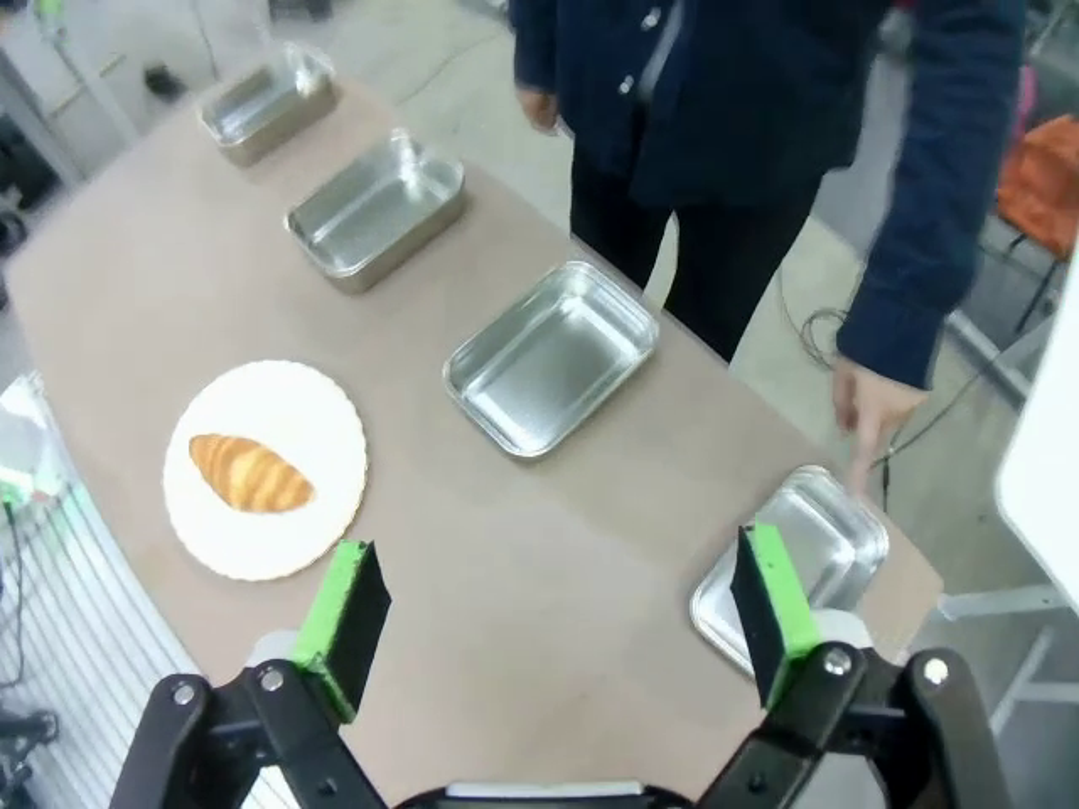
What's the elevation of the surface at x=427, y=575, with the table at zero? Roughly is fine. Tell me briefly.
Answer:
Its height is 0.00 metres.
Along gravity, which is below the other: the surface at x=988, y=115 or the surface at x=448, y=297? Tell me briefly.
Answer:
The surface at x=448, y=297 is lower.
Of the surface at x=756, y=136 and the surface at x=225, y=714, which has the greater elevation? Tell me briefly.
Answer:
The surface at x=225, y=714 is higher.
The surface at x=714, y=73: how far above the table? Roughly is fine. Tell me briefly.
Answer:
It's 0.18 metres up.
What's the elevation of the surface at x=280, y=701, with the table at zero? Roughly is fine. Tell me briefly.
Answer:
Its height is 0.46 metres.
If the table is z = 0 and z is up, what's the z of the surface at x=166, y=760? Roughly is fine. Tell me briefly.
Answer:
It's 0.47 metres up.
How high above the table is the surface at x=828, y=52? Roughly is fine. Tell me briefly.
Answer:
It's 0.24 metres up.
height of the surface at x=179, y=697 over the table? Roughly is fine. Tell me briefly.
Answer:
It's 0.46 metres up.
